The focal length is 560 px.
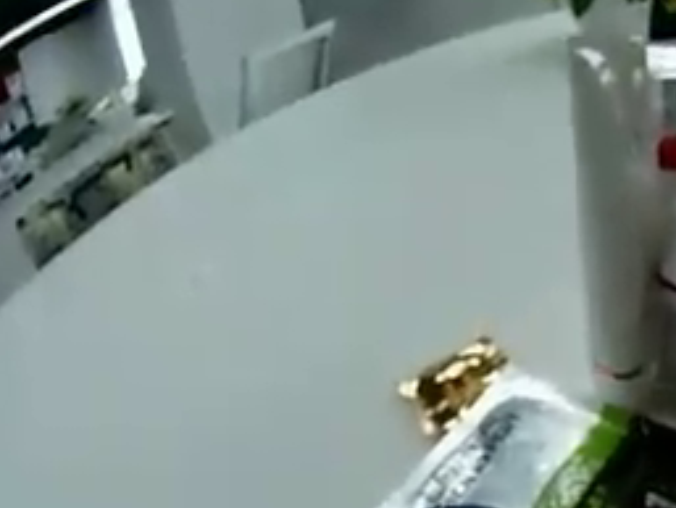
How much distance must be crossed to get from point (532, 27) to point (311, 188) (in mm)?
1039

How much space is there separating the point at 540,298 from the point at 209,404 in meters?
0.240

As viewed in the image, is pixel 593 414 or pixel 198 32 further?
pixel 198 32

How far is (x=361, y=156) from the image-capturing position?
720mm

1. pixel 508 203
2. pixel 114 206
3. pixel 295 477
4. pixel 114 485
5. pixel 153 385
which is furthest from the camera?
pixel 114 206

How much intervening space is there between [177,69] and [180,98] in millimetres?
168

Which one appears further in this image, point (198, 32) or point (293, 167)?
point (198, 32)

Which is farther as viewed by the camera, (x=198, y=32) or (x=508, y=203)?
(x=198, y=32)

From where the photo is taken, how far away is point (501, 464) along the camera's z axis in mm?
241

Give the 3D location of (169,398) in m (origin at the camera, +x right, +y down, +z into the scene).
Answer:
(-0.136, 0.098, 0.410)

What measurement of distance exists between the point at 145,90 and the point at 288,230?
3.173 m

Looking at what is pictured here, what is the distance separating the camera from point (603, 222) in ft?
0.617

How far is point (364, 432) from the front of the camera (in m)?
0.298

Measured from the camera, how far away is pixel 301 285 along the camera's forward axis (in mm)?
472

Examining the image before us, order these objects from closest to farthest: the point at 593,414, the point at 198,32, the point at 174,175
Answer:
the point at 593,414 < the point at 174,175 < the point at 198,32

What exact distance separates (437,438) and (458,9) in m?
2.791

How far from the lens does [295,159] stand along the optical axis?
81.9cm

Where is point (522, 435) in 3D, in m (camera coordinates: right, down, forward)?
(0.088, 0.088, 0.250)

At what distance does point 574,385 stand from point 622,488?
0.072 meters

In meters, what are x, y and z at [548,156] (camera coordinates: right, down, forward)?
(0.209, -0.105, 0.546)

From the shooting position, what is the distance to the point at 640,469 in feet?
0.674

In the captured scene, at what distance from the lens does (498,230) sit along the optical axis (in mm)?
438

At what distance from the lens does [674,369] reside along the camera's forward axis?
20.9cm
